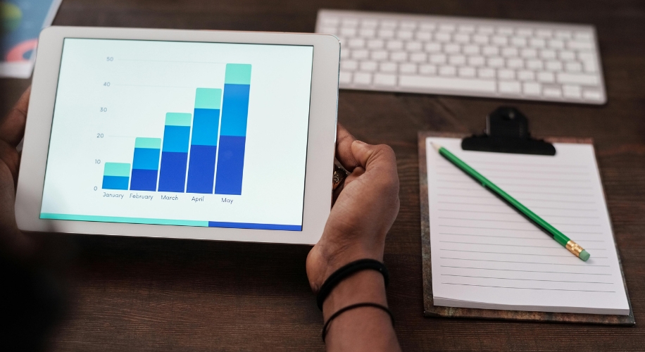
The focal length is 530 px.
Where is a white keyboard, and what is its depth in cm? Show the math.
Position in the image: (466, 56)
Endpoints: (316, 31), (601, 71)
Size in the image = √((601 − 316)² + (71 − 31)²) = 288 px
Real size ≈ 29.0 cm
Distance = focal length × real size ÷ size in the image = 530 × 29.0 ÷ 288 = 53.4 cm
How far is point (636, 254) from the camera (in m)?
0.45
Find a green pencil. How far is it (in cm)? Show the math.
Position in the image: (515, 204)
Endpoints: (430, 142), (588, 258)
Size in the image = √((588 − 430)² + (258 − 142)²) = 196 px
Real size ≈ 16.6 cm
Distance = focal length × real size ÷ size in the image = 530 × 16.6 ÷ 196 = 44.9 cm
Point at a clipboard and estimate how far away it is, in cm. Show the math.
Position in the image: (501, 143)
Endpoints: (488, 117), (528, 320)
Size in the image = √((528 − 488)² + (320 − 117)²) = 207 px
Real size ≈ 19.0 cm
Distance = focal length × real size ÷ size in the image = 530 × 19.0 ÷ 207 = 48.6 cm
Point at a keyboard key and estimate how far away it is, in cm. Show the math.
Position in the image: (448, 84)
Endpoints: (398, 80), (496, 86)
Size in the image = √((496 − 398)² + (86 − 80)²) = 98 px
Real size ≈ 9.6 cm
Distance = focal length × real size ÷ size in the image = 530 × 9.6 ÷ 98 = 51.9 cm
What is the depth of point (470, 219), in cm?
45.2
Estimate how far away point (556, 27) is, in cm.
55.3
